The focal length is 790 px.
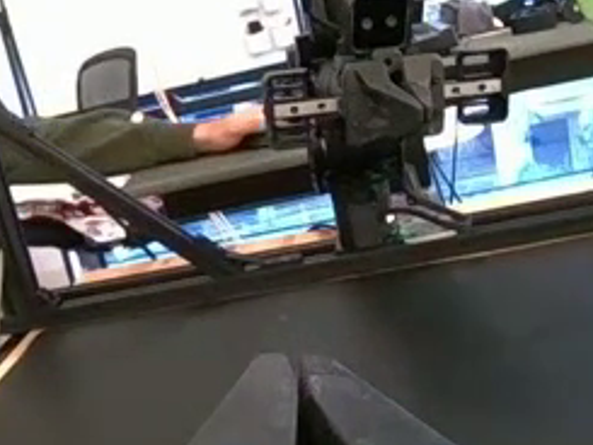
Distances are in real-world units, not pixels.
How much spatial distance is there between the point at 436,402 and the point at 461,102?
0.730 feet

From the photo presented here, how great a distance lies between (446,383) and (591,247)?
0.831 ft

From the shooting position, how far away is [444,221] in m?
0.78

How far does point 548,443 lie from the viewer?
44.3 centimetres

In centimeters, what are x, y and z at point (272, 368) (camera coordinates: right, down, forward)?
(-0.3, 1.8, 9.9)

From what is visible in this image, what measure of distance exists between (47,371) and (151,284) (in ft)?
0.56

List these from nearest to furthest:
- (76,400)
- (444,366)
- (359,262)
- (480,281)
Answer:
(444,366), (76,400), (480,281), (359,262)

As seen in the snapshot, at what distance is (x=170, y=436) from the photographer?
20.77 inches

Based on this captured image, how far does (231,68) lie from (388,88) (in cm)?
292.1

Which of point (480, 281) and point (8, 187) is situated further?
point (8, 187)

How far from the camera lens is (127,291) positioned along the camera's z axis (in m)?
0.81

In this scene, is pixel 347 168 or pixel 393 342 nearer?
pixel 393 342

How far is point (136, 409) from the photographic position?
22.76 inches

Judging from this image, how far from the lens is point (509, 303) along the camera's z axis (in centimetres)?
62.9

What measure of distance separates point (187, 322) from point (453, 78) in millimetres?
324

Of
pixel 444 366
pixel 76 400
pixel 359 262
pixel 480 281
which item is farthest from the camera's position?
pixel 359 262

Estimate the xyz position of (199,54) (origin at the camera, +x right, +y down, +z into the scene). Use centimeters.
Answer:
(-41.6, -71.2, 337.0)

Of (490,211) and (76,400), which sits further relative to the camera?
(490,211)

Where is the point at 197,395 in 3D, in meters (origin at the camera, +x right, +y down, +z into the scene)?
(-0.074, 0.129, 0.581)

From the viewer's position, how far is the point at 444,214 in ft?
2.56

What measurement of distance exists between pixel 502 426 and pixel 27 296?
1.670 ft

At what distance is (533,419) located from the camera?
1.541ft

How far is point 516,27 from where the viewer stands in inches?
46.22
